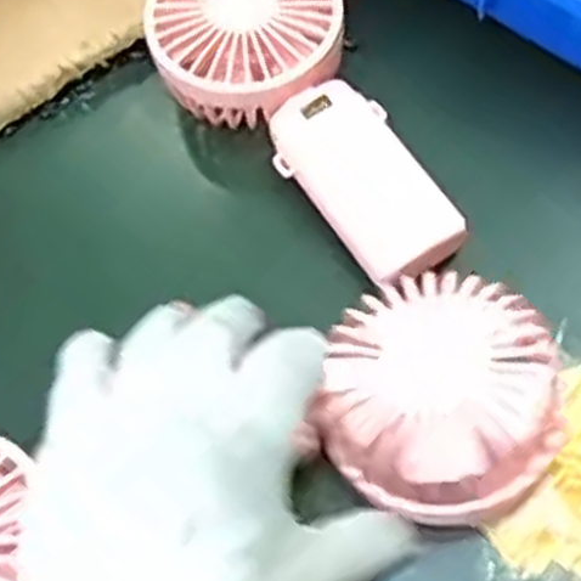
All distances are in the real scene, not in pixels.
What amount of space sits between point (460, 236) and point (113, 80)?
192 mm

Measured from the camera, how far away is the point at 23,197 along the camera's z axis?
455 millimetres

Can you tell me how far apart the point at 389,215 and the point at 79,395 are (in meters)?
0.14

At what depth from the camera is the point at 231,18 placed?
16.99 inches

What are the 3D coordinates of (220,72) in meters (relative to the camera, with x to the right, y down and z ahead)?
(-0.030, -0.095, 0.421)

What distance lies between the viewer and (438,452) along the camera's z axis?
326 mm

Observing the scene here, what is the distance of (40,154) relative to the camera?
463mm

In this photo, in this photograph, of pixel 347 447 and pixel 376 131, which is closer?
pixel 347 447

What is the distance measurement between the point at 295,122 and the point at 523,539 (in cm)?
19.3

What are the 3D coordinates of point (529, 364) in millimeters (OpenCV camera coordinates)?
(82, 25, 331)

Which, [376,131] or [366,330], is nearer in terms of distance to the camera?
[366,330]

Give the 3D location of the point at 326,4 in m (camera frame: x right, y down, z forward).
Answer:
(0.016, -0.129, 0.431)

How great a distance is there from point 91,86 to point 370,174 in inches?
6.08

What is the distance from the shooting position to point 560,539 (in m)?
0.35

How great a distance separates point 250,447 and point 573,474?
0.424 feet

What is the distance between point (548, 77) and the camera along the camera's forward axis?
43.7 centimetres

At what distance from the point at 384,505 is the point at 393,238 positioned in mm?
111

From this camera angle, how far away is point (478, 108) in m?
0.43

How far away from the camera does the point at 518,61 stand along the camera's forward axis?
1.444 ft

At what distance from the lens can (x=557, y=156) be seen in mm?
423
